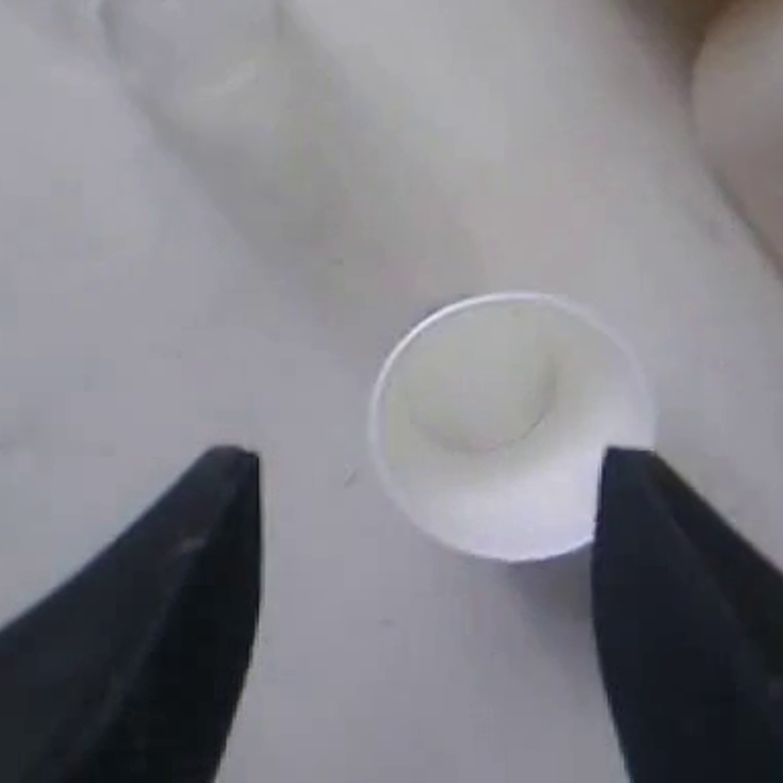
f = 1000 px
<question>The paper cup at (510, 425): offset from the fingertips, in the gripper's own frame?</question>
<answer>2.7 cm right; 10.3 cm down; 19.9 cm forward</answer>
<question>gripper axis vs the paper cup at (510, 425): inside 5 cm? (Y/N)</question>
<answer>N</answer>
